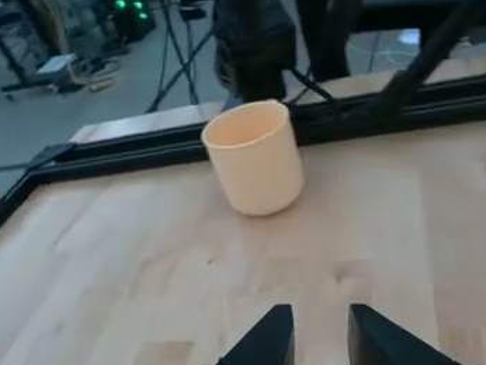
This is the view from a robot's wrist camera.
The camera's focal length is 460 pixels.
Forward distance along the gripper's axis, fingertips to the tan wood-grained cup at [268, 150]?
32.8 centimeters
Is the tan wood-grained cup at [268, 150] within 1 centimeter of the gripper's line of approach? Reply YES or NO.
NO
